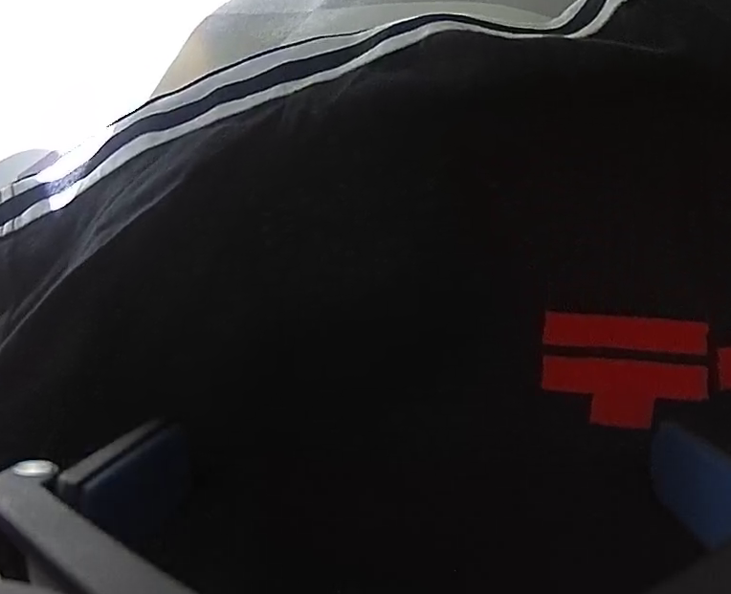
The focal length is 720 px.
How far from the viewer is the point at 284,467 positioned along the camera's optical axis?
15.2 cm

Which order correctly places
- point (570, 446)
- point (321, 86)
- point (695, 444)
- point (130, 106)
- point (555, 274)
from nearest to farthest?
point (695, 444)
point (570, 446)
point (555, 274)
point (321, 86)
point (130, 106)

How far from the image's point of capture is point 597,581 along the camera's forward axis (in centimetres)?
12.8

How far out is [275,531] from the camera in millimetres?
141

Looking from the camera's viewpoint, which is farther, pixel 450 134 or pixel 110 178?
pixel 110 178

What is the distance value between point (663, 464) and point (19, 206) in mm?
227

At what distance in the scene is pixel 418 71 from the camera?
0.207m

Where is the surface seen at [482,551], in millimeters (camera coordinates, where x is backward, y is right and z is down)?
(-139, 23, 53)

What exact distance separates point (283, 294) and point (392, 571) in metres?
0.068

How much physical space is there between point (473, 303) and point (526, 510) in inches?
1.98

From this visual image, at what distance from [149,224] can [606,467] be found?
127 millimetres

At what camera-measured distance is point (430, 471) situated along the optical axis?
14.7cm

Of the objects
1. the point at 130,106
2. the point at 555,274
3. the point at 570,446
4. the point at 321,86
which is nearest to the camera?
the point at 570,446

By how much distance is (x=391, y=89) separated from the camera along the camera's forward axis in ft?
0.670

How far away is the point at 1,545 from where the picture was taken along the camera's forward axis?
0.287 ft

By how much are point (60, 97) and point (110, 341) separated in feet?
0.580

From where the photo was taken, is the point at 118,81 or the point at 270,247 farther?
the point at 118,81

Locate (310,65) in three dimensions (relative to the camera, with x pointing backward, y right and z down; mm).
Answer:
(-224, -19, -75)

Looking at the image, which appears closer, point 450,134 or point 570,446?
point 570,446

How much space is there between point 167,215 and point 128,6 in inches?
7.92

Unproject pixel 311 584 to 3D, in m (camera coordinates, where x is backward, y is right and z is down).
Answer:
(-0.135, -0.011, 0.058)

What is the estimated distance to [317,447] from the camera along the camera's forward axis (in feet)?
0.501

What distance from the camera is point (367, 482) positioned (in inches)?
5.82
